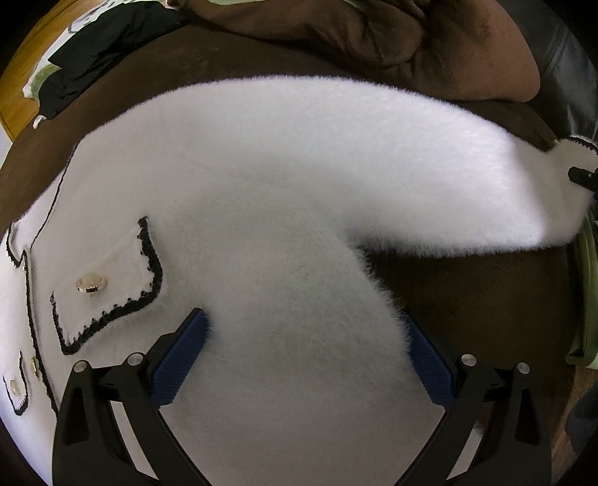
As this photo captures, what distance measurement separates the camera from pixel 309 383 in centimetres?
9.6

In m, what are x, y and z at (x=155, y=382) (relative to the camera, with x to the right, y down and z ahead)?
(-0.052, 0.050, 0.060)

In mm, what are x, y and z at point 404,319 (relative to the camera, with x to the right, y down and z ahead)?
(50, 36, 98)

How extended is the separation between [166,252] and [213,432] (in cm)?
10.7

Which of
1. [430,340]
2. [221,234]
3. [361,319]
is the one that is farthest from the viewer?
[221,234]

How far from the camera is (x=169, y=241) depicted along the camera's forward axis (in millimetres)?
126

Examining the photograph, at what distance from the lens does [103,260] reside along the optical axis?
0.123m

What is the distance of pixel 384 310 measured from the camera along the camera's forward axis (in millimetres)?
102

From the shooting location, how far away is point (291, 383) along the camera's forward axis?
9.6cm

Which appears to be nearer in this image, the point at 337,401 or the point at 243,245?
the point at 337,401

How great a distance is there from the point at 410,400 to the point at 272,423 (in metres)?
0.071

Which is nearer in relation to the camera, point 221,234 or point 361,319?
point 361,319

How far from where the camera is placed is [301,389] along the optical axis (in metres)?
0.095

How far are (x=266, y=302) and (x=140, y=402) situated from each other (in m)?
0.074

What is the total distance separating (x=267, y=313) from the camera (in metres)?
0.107

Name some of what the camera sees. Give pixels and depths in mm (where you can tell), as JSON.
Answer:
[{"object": "brown sofa", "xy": [468, 299], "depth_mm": 98}, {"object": "white cardigan", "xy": [262, 209]}]

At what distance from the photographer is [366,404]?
3.53 inches

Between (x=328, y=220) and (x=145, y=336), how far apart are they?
12.4 cm
